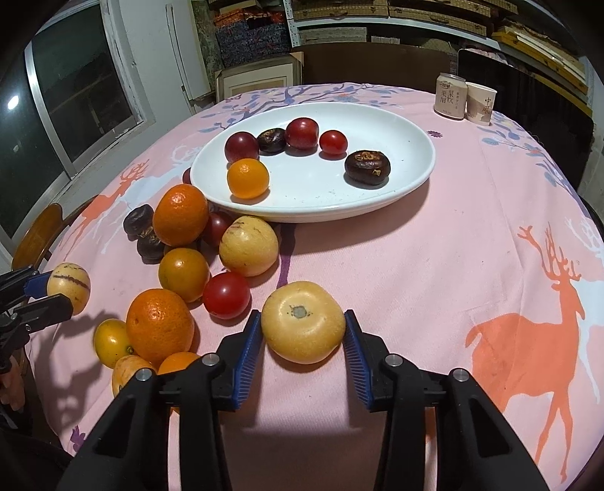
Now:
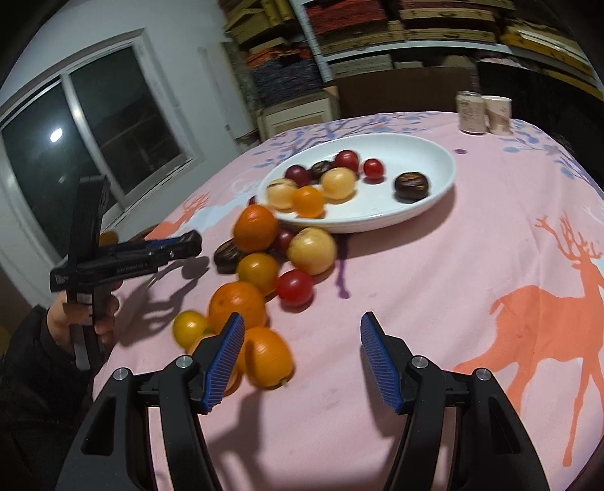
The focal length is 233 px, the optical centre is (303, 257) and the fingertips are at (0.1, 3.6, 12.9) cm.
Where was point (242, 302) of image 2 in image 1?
[162, 320]
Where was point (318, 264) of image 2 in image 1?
[254, 266]
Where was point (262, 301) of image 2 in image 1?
[186, 314]
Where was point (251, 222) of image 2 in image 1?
[174, 209]
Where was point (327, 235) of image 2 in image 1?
[268, 228]
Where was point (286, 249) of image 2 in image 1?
[218, 243]
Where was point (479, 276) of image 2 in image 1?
[454, 292]
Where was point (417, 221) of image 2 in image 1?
[382, 214]
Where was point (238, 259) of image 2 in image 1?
[163, 250]
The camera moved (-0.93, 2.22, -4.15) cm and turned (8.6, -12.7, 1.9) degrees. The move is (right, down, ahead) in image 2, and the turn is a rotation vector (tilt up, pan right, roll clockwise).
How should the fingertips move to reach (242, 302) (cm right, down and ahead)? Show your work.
Match in image 1: (162, 320)
Lens distortion: too large to triangulate
Estimated depth: about 15.9 cm
Right of the camera: about -4.3 cm
Down from the camera: about 3.2 cm
From the fingertips = (right, down, depth) - fingertips = (-4.3, 3.2, 15.9) - (0.1, 3.6, 12.9) = (-4.4, -0.4, 3.0) cm
Would the fingertips close on that exact spot? no
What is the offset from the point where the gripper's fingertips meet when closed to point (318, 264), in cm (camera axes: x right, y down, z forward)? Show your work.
Match in image 1: (254, 266)
Lens distortion: small
With the camera's turn undone = (254, 266) rotated by (-8.6, 12.7, -1.9) degrees = (307, 302)
Shift in y = 302 - 264 = 38 px
Pixels from centre = 302 - 257 = 45 px
Depth = (focal length * move down - pixels from centre * move ahead) / shift = (233 * 2.22 - 45 * (-4.15)) / 38 = (517.26 - (-186.75)) / 38 = 704.01 / 38 = 18.5 cm
Right of the camera = (x - centre x) * depth / focal length = (318 - 303) * 18.5 / 233 = 1.2 cm
Down from the camera = (y - centre y) * depth / focal length = (264 - 257) * 18.5 / 233 = 0.6 cm
From the fingertips = (right, down, depth) - fingertips = (1.2, 0.6, 18.5) - (0.1, 3.6, 12.9) = (1.1, -3.0, 5.6) cm
Would the fingertips close on that exact spot? no
